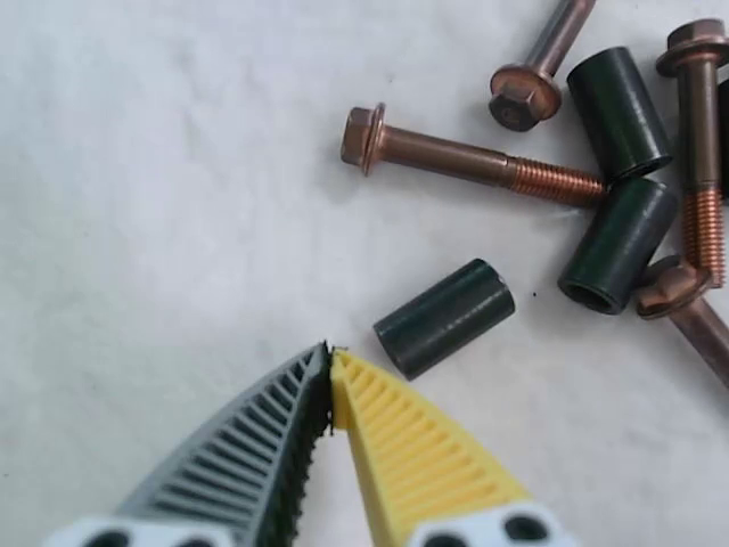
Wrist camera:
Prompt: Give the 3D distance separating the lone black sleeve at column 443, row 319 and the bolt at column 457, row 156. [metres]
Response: Estimated: 0.047 metres.

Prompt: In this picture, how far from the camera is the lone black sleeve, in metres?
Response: About 0.141 metres from the camera.

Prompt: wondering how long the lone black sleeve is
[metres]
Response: Best guess, 0.038 metres.

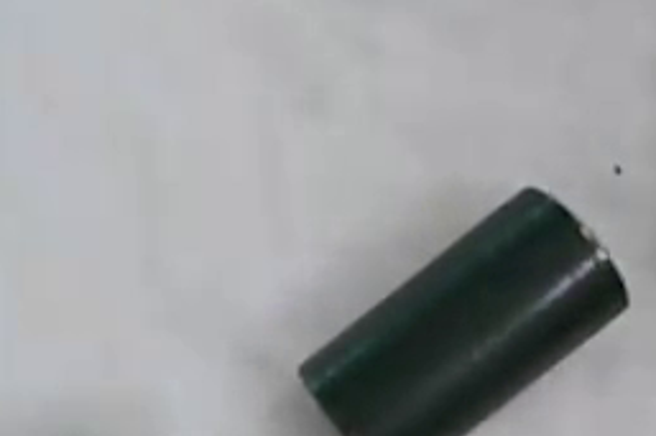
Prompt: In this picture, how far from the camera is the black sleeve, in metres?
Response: About 0.136 metres from the camera.

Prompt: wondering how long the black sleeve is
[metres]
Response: Best guess, 0.038 metres.

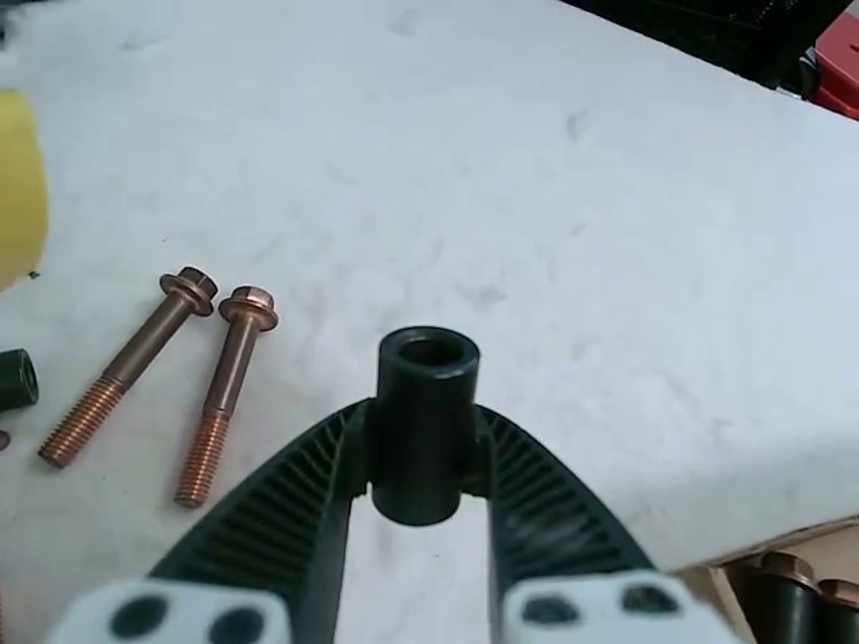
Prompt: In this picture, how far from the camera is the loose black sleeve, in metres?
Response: About 0.116 metres from the camera.

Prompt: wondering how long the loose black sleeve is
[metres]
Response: Best guess, 0.042 metres.

